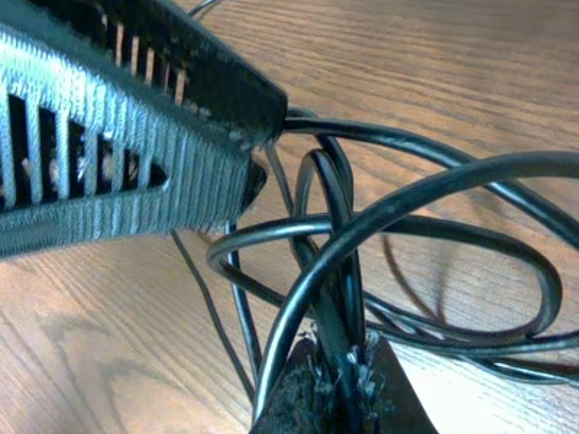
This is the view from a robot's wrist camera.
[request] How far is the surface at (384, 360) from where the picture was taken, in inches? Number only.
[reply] 3.2
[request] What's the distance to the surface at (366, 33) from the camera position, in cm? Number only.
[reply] 33.0
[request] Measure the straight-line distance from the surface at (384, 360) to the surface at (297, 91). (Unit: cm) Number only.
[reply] 30.3
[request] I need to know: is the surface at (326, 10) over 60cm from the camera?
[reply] No
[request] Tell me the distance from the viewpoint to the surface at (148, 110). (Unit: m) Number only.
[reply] 0.078
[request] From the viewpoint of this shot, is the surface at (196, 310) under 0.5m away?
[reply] Yes
